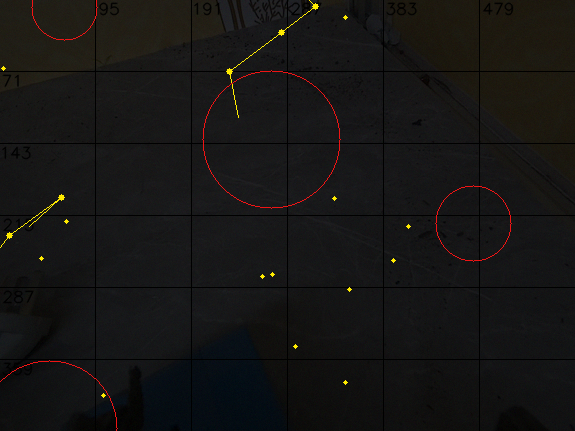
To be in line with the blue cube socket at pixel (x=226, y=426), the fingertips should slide 0.9 in to the left.
